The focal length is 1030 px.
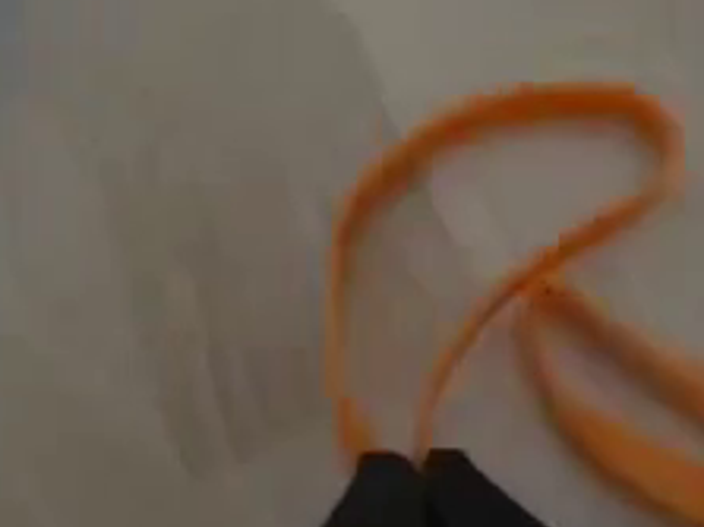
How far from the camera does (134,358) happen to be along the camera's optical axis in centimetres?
13.2

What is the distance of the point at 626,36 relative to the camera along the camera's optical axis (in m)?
0.15

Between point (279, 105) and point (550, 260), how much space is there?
44 millimetres

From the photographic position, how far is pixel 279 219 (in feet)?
0.46

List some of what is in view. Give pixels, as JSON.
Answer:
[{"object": "orange rubber band", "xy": [497, 260]}]

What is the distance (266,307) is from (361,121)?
30mm

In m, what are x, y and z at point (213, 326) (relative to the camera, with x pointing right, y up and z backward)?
(-0.018, -0.008, -0.134)

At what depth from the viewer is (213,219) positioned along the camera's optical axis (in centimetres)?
14.0

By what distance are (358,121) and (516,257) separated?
30 millimetres

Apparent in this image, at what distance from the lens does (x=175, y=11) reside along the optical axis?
154 millimetres

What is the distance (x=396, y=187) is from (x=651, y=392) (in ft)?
0.14

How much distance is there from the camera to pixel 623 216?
13.6 cm

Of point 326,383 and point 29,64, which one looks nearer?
point 326,383

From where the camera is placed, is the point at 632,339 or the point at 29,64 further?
the point at 29,64

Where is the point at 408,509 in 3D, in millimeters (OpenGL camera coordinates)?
(5, -22, -89)

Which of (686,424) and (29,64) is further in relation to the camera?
(29,64)

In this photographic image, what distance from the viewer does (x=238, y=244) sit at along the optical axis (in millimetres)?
138

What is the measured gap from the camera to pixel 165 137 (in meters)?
0.15
